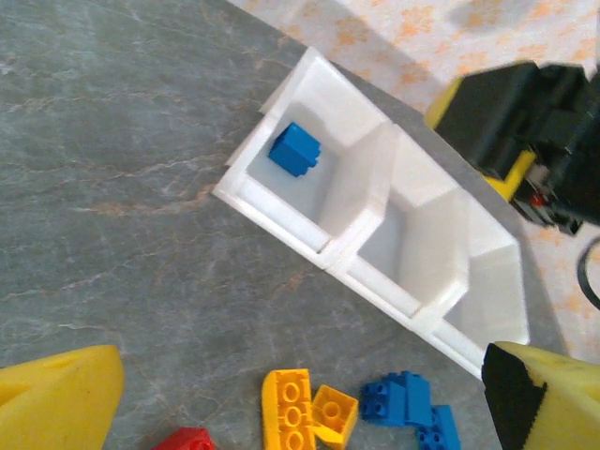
### What's the camera's distance to the point at 177,243 (inches)?
The distance between the camera and the point at 177,243 comes out to 11in.

### Note to self: check how much farther the point at 438,243 is from the camera than the yellow lego at pixel 292,408. [inches]
Along the optical axis, the point at 438,243 lies beyond the yellow lego at pixel 292,408 by 5in.

### Which one's nearer, the point at 287,350 or the point at 471,217?
Measured from the camera, the closer of the point at 287,350 and the point at 471,217 is the point at 287,350.

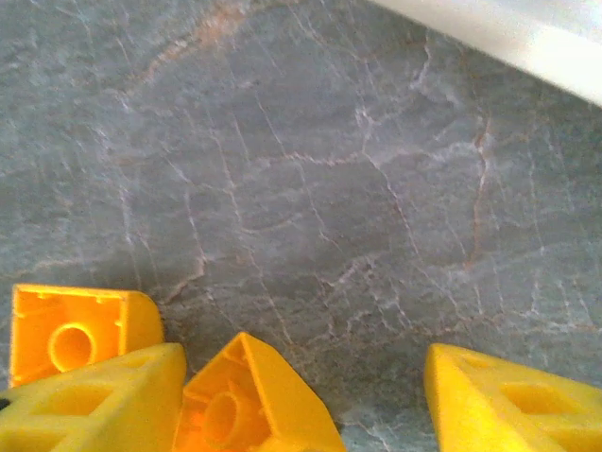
### What's the camera's distance to the upturned yellow brick at pixel 249,401 (inches)?
The distance between the camera and the upturned yellow brick at pixel 249,401 comes out to 4in.

### Note to self: check how much farther the point at 240,426 is from the camera than the point at 580,398. [inches]
Along the optical axis, the point at 240,426 lies beyond the point at 580,398 by 1in.

### Which one's nearer, the point at 110,431 or the point at 434,404?
Measured from the camera, the closer of the point at 110,431 and the point at 434,404 is the point at 110,431.

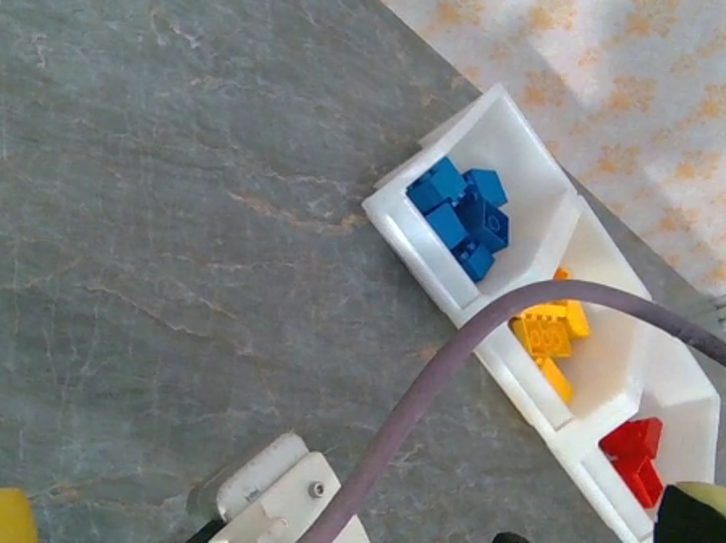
### What's the camera's distance to the point at 49,104 (inches)?
The distance between the camera and the point at 49,104 comes out to 13in.

### Which one's nearer, the point at 253,496 or the point at 429,286?
Measured from the camera, the closer of the point at 253,496 and the point at 429,286 is the point at 253,496.

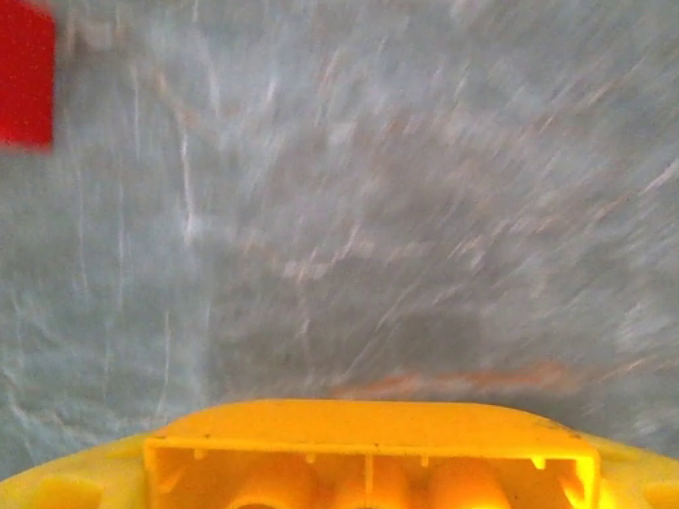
### What's the camera's distance to the yellow lego at pixel 368,499 (inches)?
The distance between the camera and the yellow lego at pixel 368,499 comes out to 3in.

### Which one's nearer, the point at 99,16 or the point at 646,281?
Measured from the camera, the closer of the point at 99,16 and the point at 646,281 is the point at 646,281.

